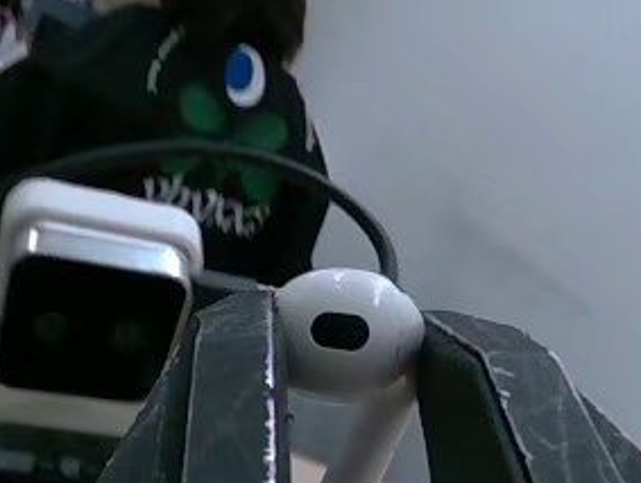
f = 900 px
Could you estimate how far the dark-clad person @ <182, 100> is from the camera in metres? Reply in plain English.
Maybe 0.961 meters.
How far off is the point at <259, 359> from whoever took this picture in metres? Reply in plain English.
The point at <259, 359> sits about 0.077 meters away.
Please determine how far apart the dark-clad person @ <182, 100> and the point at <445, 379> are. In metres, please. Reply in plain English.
Approximately 0.902 meters.
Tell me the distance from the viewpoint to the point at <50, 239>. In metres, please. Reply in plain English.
Somewhere near 0.189 meters.
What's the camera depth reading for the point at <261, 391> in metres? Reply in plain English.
0.072 meters or so.
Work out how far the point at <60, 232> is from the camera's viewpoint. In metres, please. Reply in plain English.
Roughly 0.191 meters from the viewpoint.
